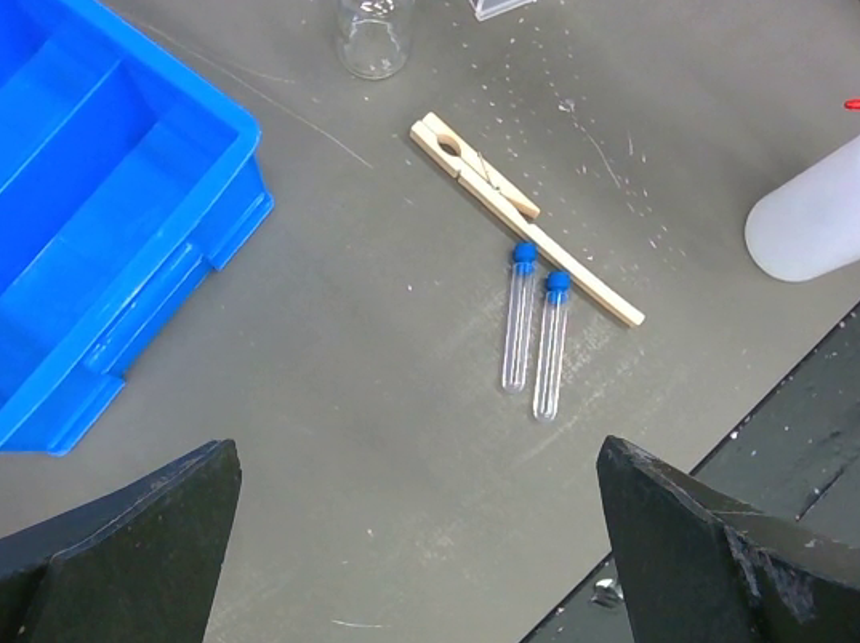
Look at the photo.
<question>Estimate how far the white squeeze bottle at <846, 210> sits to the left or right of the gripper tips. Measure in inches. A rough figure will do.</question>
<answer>Right 9 in</answer>
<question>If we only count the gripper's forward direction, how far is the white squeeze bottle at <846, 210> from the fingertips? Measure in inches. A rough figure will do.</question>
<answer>7 in</answer>
